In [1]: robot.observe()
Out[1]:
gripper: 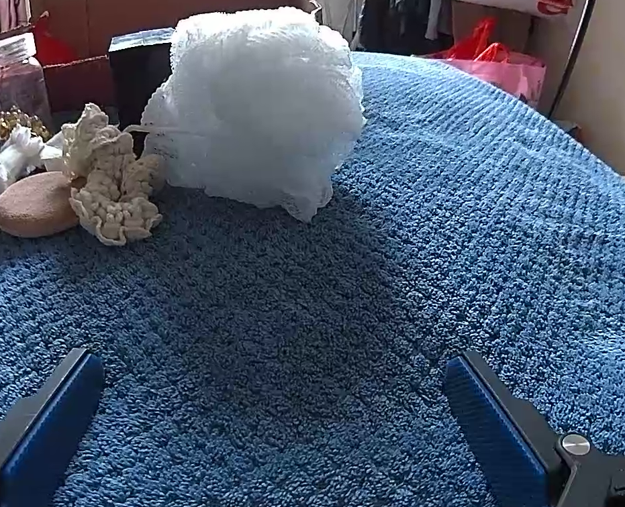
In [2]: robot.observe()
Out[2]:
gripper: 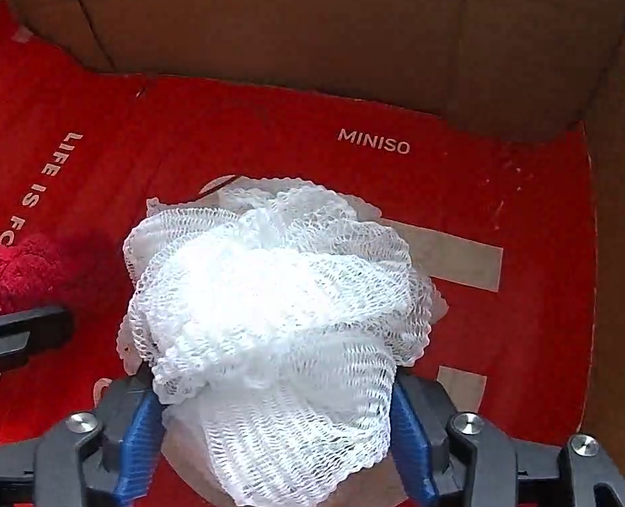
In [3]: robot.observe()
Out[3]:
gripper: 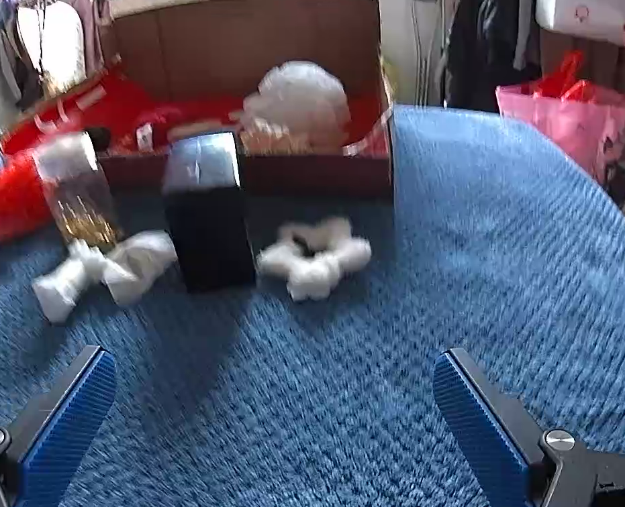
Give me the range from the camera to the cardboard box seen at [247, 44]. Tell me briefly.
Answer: Around 17.2 in.
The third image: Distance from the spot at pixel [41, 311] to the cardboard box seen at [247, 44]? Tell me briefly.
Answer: Around 14.9 in, point to point.
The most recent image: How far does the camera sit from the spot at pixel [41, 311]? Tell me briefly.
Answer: Maybe 7.8 in.
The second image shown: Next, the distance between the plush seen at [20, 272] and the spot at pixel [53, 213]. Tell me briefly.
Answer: Straight line: 2.3 in.
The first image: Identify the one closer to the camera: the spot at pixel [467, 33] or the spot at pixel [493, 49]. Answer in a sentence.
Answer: The spot at pixel [493, 49] is closer.
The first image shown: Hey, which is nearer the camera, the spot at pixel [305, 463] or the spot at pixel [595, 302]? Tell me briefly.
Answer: Should be the spot at pixel [305, 463].
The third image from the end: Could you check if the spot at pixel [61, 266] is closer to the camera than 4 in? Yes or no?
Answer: no
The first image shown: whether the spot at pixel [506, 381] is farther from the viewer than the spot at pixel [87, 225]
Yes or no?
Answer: no
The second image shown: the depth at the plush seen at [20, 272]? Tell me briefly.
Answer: About 5.1 in from the camera.
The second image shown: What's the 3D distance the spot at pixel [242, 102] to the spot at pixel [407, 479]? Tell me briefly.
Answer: Somewhere around 7.0 in.
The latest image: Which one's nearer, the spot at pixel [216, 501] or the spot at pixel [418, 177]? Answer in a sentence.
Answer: The closer one is the spot at pixel [216, 501].
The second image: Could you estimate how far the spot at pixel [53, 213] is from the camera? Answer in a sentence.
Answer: The camera is 6.9 in from the spot at pixel [53, 213].
